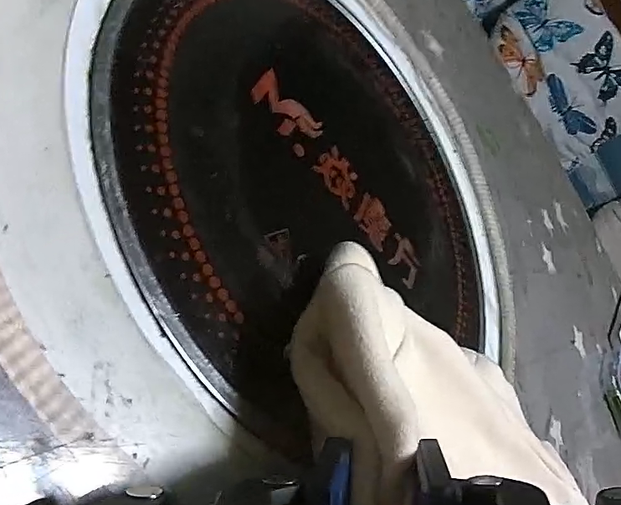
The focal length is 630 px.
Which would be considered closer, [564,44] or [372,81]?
[372,81]

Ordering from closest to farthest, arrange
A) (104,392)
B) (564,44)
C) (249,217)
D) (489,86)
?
(104,392) → (249,217) → (489,86) → (564,44)

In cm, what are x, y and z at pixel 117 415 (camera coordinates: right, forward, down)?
(-4.6, 13.8, 3.7)

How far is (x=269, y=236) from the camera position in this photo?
20.9 cm

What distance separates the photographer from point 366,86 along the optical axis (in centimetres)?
30.4

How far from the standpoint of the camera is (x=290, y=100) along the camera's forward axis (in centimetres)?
24.7

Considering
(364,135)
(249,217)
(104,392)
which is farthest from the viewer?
(364,135)

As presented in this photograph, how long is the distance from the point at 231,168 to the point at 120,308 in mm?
71

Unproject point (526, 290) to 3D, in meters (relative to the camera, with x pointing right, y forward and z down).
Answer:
(0.137, 0.380, 0.023)

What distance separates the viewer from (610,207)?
2.099 metres

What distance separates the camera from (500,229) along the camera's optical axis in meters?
0.376

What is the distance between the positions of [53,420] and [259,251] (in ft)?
0.311

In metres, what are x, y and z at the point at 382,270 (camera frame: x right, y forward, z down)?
(0.030, 0.258, 0.007)

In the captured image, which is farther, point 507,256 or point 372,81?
point 507,256

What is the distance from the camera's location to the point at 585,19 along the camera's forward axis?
173.3 cm

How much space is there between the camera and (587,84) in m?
1.824

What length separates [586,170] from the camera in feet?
6.834

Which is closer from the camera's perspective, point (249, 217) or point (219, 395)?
point (219, 395)

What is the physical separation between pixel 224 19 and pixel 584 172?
6.983 ft

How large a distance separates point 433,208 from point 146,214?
0.609 feet

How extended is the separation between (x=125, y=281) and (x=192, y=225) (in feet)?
0.108

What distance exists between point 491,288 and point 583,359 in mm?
150

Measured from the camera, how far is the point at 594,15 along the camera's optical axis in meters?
1.721
